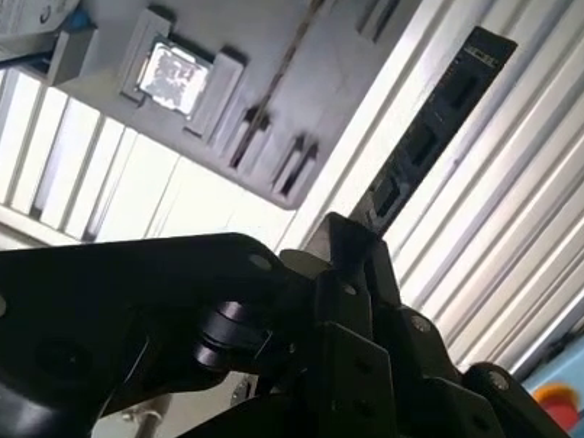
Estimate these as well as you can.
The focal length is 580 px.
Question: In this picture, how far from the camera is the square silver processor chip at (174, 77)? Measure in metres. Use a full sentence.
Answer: Seen from the camera, the square silver processor chip at (174, 77) lies at a depth of 0.340 metres.

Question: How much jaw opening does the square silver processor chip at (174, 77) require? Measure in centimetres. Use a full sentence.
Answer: The span of the square silver processor chip at (174, 77) from edge to edge is 3.7 centimetres.

